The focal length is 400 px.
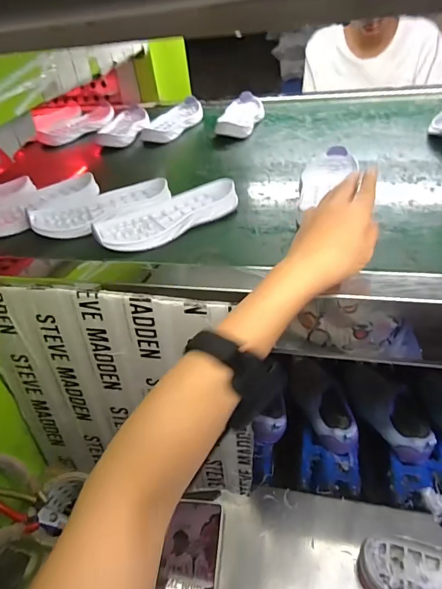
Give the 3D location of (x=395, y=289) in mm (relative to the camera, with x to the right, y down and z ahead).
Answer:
(166, -4, 380)

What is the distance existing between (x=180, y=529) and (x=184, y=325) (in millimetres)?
311

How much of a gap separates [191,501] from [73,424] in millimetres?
206

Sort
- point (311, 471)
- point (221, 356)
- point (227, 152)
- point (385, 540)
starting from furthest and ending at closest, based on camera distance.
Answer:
point (227, 152) → point (311, 471) → point (385, 540) → point (221, 356)

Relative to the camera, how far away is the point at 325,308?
2.767 feet

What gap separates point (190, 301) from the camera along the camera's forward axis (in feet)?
1.375

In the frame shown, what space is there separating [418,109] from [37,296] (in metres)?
0.780

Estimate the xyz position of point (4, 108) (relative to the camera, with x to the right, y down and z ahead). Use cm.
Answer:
(-28.3, -24.2, 53.9)

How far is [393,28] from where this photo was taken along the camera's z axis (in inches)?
50.16

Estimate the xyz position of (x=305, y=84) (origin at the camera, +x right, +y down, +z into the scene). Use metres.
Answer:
(0.298, -0.733, 1.450)

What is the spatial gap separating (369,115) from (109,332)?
0.668 m

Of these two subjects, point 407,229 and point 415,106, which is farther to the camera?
point 415,106

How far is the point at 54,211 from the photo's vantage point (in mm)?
584

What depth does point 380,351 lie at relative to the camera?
844 mm

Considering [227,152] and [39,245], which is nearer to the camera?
[39,245]

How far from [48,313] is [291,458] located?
0.451m

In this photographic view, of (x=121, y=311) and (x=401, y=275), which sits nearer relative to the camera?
(x=401, y=275)

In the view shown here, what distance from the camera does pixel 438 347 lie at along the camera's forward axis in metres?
0.872

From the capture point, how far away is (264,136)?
2.546 feet

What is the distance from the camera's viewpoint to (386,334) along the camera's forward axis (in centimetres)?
81.2

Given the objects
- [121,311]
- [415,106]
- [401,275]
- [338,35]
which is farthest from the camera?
[338,35]

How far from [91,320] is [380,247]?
0.338 metres

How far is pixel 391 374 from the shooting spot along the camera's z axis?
708 millimetres
